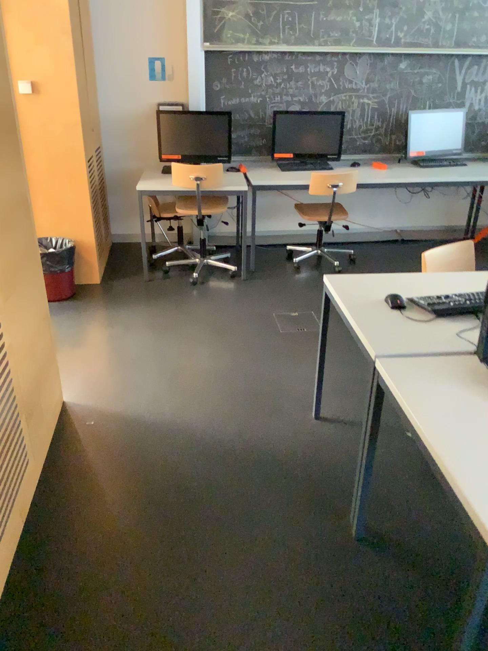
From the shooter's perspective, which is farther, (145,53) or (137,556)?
(145,53)

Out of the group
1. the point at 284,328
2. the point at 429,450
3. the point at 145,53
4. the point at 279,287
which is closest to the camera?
the point at 429,450

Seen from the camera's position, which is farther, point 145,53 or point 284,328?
point 145,53

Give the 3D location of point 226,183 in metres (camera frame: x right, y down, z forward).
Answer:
(-0.12, -1.00, 4.00)

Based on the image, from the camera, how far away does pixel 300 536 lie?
194cm

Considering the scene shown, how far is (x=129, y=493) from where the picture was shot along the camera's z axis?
212 centimetres

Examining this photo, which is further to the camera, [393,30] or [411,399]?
[393,30]

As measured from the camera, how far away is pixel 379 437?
2469 mm

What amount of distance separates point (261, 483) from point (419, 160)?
138 inches

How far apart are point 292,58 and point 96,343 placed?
115 inches

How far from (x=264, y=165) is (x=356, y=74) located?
1191 millimetres

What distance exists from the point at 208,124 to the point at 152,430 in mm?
2711

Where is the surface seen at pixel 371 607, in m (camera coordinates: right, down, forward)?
(0.40, 0.91, 1.69)

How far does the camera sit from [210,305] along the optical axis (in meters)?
3.80

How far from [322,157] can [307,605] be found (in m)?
3.67

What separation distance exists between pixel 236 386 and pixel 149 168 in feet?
9.28

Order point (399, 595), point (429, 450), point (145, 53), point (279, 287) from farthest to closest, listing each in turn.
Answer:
point (145, 53)
point (279, 287)
point (399, 595)
point (429, 450)

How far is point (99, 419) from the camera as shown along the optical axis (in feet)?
8.39

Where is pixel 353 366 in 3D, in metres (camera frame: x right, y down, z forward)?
(0.56, 0.24, 2.72)

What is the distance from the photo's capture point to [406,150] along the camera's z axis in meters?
4.66

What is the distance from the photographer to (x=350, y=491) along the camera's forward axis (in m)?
2.12

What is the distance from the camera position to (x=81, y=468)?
89.0 inches

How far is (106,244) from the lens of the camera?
445cm
